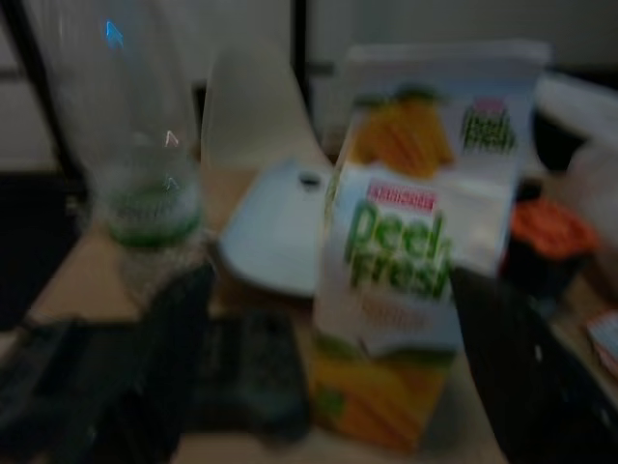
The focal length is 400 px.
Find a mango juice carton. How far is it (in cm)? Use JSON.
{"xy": [419, 200], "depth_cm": 15.8}
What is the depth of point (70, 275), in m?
0.347
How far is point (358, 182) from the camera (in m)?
0.164
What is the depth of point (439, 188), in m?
0.156
